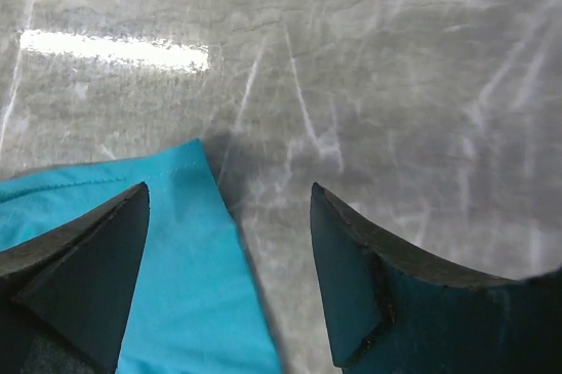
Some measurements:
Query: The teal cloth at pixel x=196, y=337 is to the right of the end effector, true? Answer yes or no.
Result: no
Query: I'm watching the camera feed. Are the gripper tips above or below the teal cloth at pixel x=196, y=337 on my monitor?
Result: above
